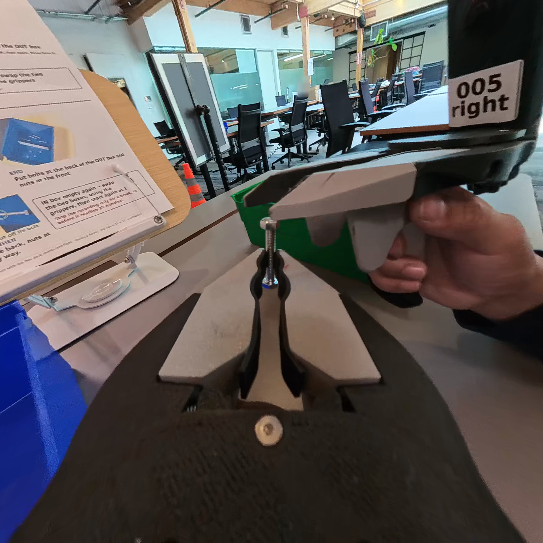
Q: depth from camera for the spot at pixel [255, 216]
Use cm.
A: 39.8 cm
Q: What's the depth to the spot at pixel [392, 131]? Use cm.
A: 145.9 cm
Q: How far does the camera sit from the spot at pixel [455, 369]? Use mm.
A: 214 mm
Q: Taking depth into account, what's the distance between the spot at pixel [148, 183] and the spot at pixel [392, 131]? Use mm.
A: 1664 mm
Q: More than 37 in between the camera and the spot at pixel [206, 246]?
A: No
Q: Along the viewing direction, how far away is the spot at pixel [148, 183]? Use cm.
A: 33.6 cm
